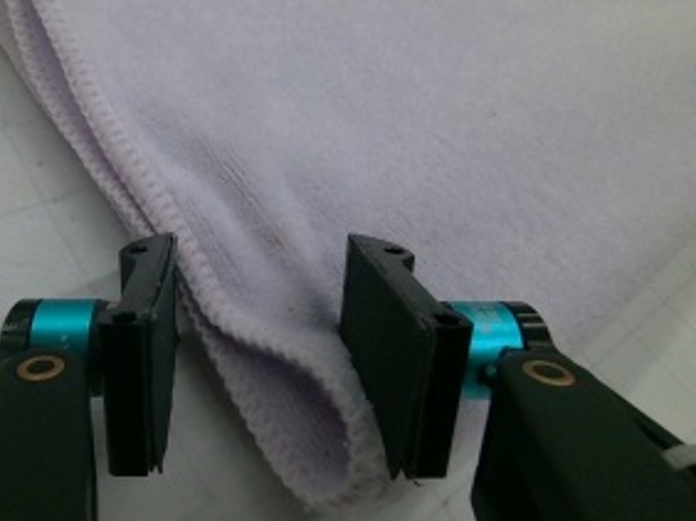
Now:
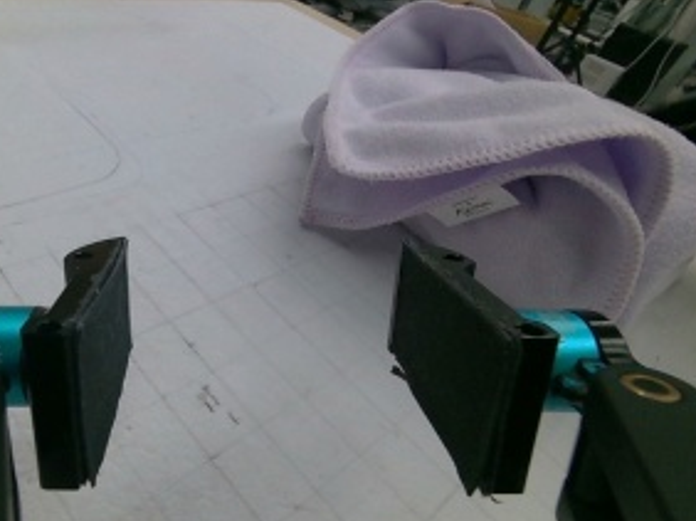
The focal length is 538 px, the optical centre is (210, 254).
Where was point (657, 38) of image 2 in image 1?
out of view
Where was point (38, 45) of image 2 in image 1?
out of view
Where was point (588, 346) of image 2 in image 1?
on the gripper
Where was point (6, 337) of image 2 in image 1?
on the gripper
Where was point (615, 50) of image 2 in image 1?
out of view
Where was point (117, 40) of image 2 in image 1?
out of view
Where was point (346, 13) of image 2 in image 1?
out of view
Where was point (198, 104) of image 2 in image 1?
out of view
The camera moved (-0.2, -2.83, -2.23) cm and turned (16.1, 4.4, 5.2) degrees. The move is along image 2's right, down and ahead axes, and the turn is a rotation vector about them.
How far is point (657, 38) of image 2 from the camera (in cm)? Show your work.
Match in image 1: out of view, so can't triangulate
Estimated depth ≈ 267.6 cm
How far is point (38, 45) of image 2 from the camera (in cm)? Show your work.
Match in image 1: out of view, so can't triangulate
Estimated depth ≈ 33.6 cm
